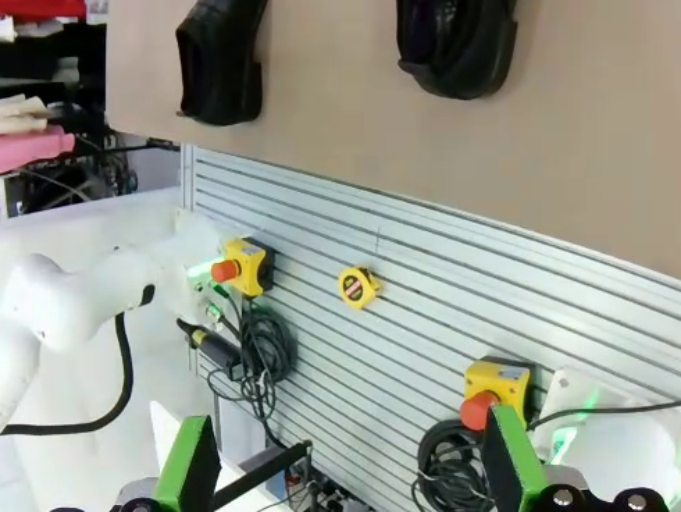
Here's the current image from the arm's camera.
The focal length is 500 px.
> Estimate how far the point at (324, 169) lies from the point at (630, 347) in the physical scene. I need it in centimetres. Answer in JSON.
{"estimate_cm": 40.3}
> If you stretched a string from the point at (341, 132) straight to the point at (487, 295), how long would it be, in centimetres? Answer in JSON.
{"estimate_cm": 27.0}
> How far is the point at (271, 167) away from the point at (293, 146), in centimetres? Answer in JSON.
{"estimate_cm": 25.2}
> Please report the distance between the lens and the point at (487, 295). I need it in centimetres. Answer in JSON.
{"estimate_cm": 61.4}
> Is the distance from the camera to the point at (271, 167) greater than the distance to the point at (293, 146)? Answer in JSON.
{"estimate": true}
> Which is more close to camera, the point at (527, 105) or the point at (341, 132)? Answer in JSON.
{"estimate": "point at (527, 105)"}
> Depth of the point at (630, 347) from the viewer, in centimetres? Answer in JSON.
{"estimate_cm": 49.6}
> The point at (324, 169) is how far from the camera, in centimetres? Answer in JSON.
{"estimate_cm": 56.8}
